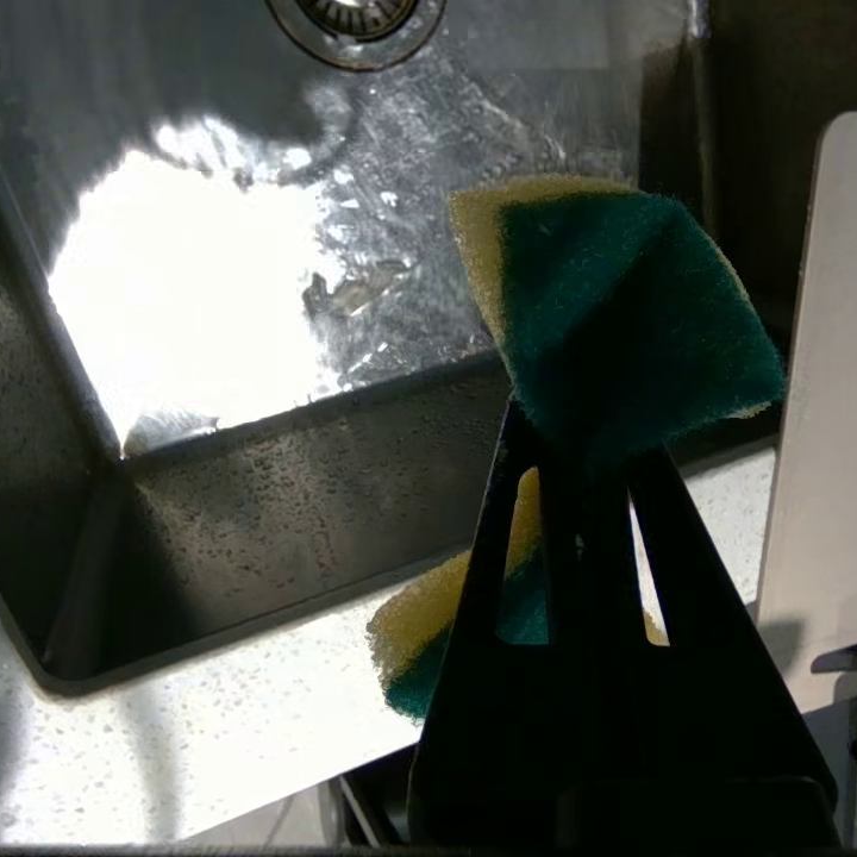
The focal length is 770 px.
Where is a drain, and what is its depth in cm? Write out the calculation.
Position in the image: (366, 45)
Opposite edges: (288, 35), (430, 35)
Size in the image = 430 - 288 = 142 px
Real size ≈ 8.8 cm
Depth = focal length × real size / size in the image = 770 × 8.8 / 142 = 47.7 cm
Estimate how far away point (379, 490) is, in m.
0.45
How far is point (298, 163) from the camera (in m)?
0.49
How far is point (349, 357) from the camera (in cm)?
54.1
